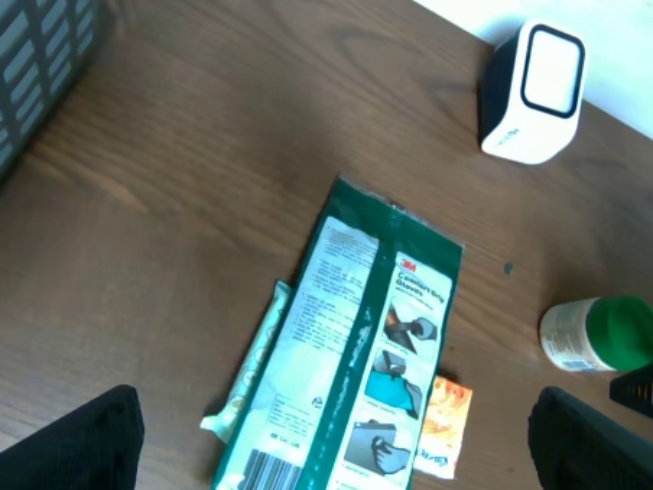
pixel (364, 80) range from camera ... 47.9 cm
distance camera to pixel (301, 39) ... 46.6 cm
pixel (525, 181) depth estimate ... 51.9 cm
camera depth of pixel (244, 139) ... 41.6 cm
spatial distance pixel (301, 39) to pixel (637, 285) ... 46.8 cm
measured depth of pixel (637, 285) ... 53.8 cm
